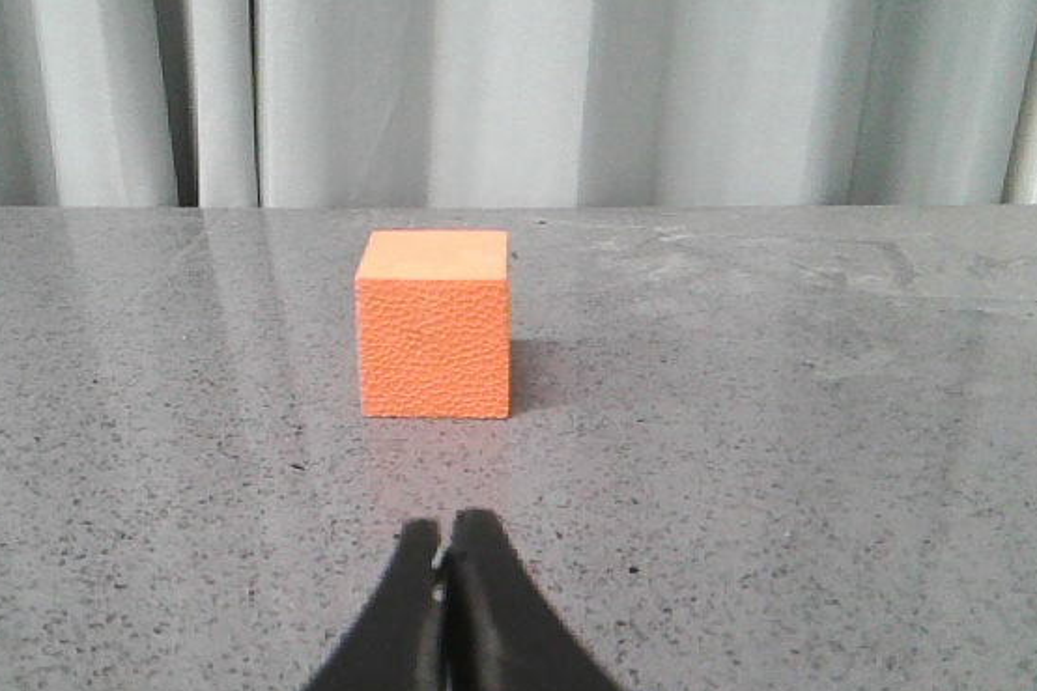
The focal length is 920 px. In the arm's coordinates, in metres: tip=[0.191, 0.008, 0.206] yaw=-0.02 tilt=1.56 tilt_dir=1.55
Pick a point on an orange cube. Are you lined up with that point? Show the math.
Orange cube: at (434, 320)
Spot straight below the gripper: below the picture
Gap right in the picture ≈ -0.012 m
Gap up in the picture ≈ 0.238 m
Picture right, in the arm's axes = (cos(yaw), sin(yaw)) = (cos(-0.02), sin(-0.02)) = (1.000, -0.020)
Picture up, in the arm's axes = (-sin(yaw), cos(yaw)) = (0.020, 1.000)
Move = gap right × picture right + gap up × picture up = -0.012 × (1.000, -0.020) + 0.238 × (0.020, 1.000) = (-0.007, 0.238) m
New position = tip + move = (0.191, 0.008) + (-0.007, 0.238) = (0.184, 0.246) m
Distance to move = √((-0.007)² + 0.238²) = 0.238 m
Lined up (within 0.02 m)? 0.238 ≥ 0.02, so no
